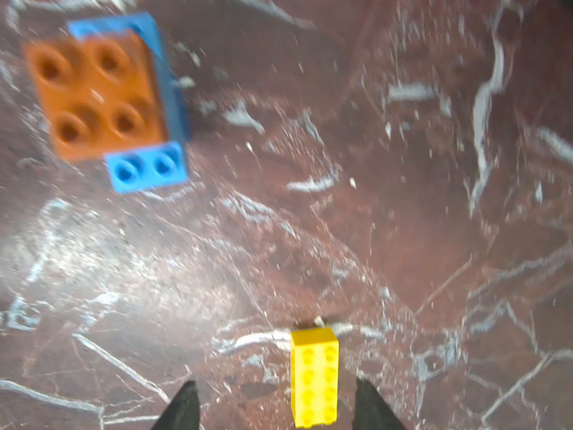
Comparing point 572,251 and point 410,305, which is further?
point 572,251

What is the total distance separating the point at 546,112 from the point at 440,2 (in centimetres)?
11.4

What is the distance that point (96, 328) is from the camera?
204mm

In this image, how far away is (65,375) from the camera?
0.207 metres

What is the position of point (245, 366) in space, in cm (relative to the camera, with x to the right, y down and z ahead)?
(-3.2, 10.7, 23.3)

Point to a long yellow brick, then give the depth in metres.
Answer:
(314, 379), 0.223 metres

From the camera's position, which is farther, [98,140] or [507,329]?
[507,329]

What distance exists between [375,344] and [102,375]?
0.675 ft

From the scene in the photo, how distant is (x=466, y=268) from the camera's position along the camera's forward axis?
9.95 inches

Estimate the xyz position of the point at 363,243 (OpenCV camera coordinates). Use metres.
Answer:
(0.056, 0.020, 0.230)

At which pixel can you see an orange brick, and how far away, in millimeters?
(97, 97), 92 millimeters

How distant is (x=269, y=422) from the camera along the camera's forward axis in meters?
0.248

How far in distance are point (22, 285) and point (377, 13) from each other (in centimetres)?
27.4

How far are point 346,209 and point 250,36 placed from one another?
0.120m

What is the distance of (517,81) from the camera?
8.89 inches

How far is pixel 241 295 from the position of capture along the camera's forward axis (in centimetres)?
22.0

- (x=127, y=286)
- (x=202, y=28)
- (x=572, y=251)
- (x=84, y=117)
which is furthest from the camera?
(x=572, y=251)

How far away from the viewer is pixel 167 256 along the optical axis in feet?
0.667

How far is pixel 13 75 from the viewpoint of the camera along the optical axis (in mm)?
166
